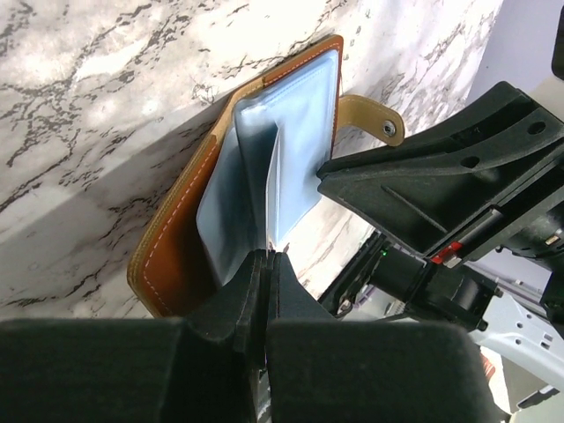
Input: Compute the depth of point (61, 175) in camera coordinates. (in cm)
Output: 9.9 cm.
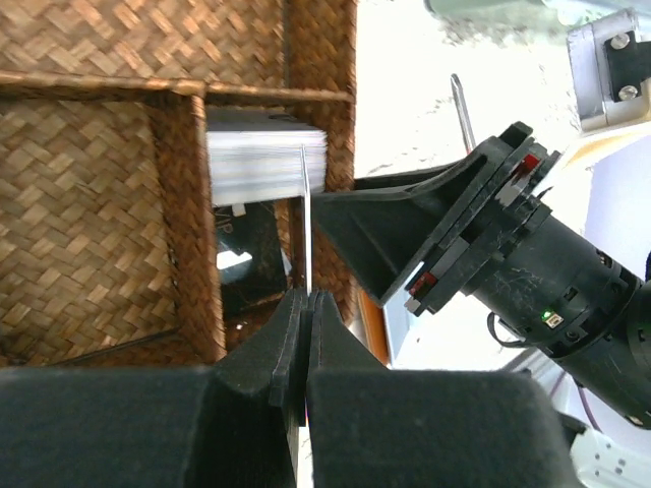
Input: Compute the depth of point (405, 277) in camera coordinates. (in cm)
Output: 19.7 cm.
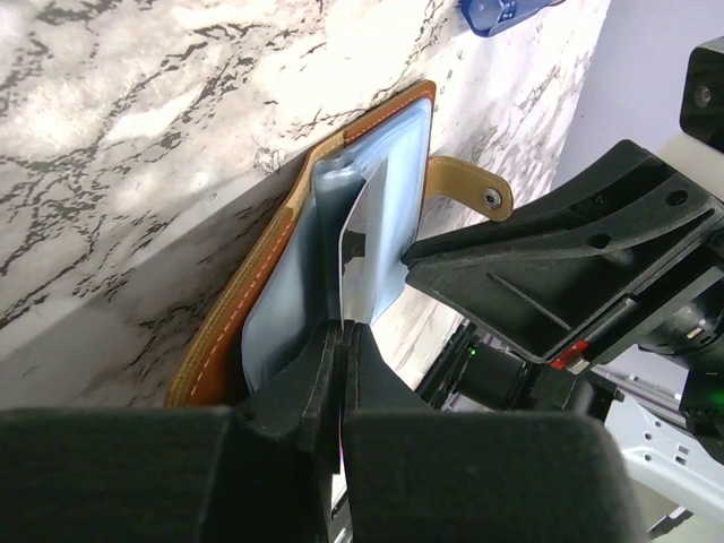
Input: Compute the depth of point (78, 230) in camera coordinates. (in cm)
Output: 8.3 cm.
